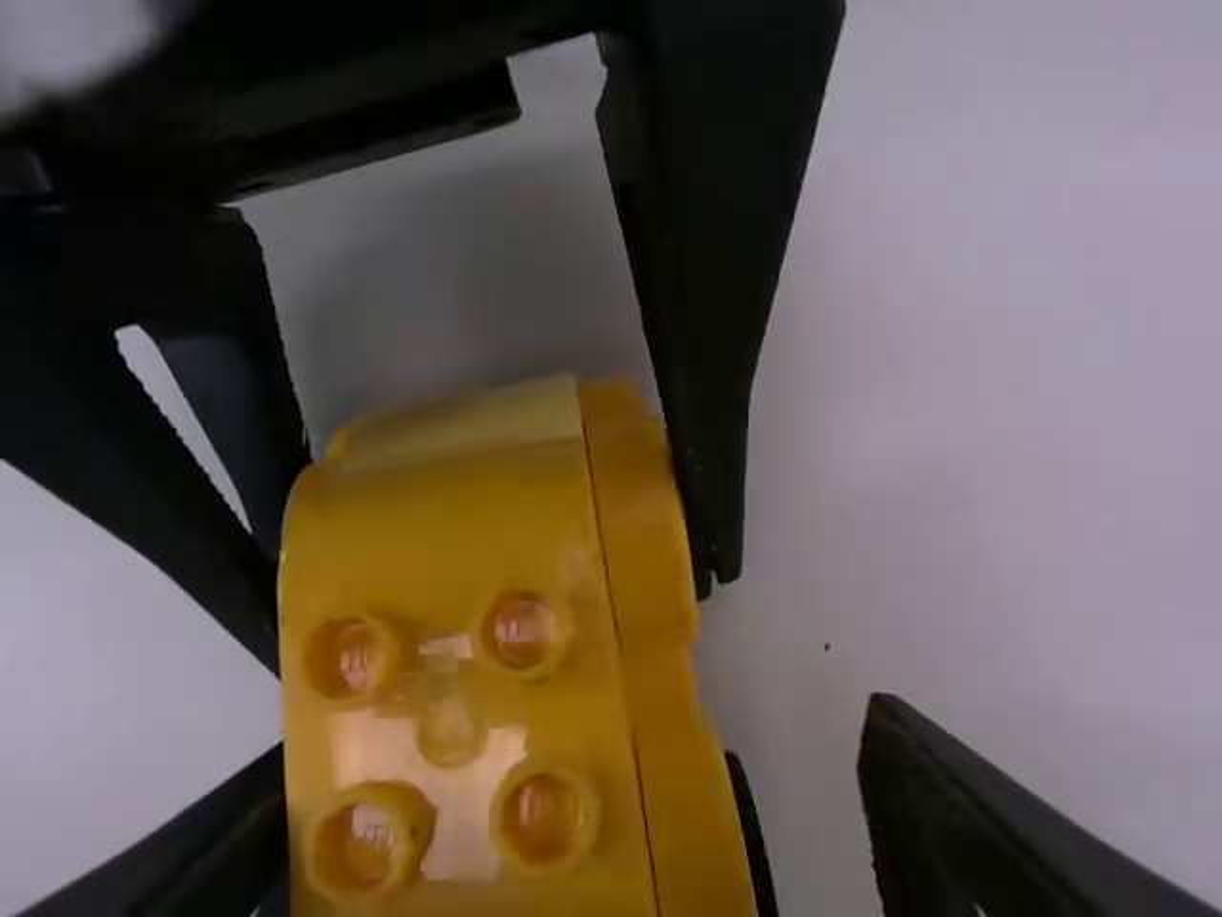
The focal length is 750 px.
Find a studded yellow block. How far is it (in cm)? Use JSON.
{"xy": [503, 753], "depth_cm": 7.2}
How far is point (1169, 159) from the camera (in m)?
0.146
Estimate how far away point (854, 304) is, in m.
0.141
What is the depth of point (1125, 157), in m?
0.147
